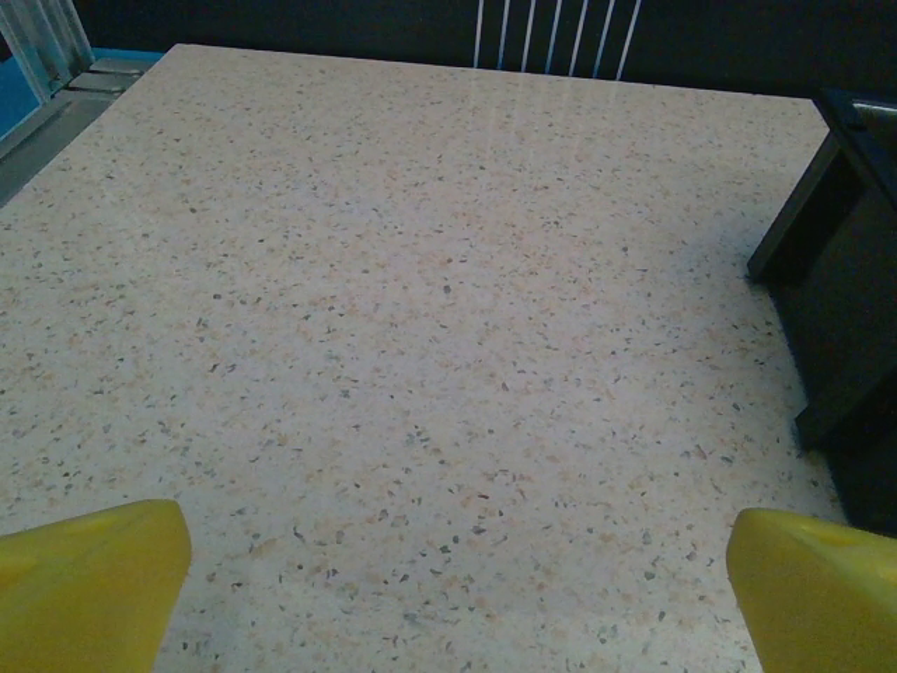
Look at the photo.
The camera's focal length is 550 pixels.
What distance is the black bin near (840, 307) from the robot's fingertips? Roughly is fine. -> approx. 0.18 meters
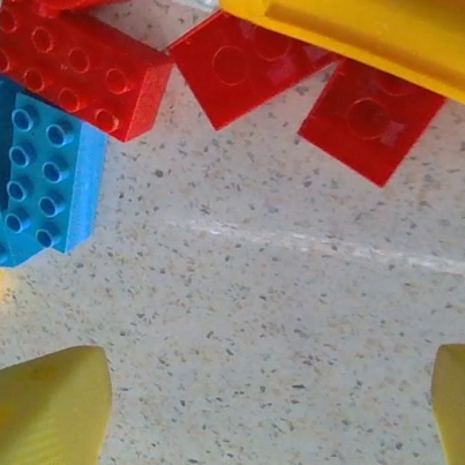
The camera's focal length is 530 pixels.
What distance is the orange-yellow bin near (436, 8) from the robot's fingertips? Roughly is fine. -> approx. 0.09 meters
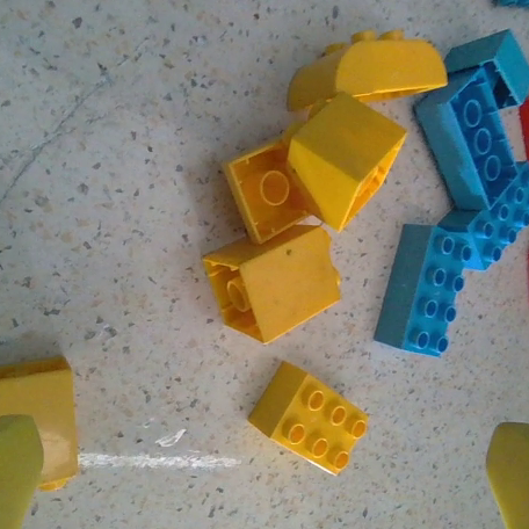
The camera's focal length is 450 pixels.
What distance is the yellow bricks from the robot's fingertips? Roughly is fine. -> approx. 0.08 meters
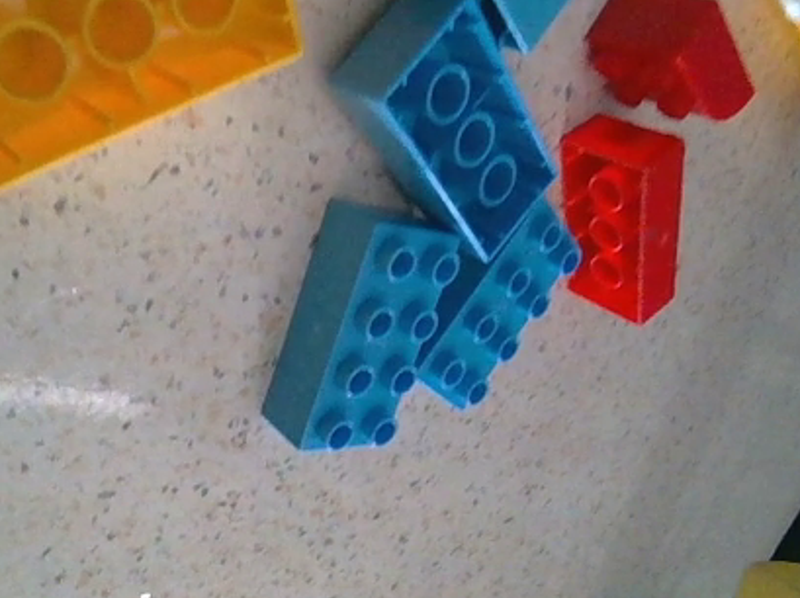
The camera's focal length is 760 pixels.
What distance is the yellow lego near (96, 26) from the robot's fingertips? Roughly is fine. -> approx. 0.10 meters
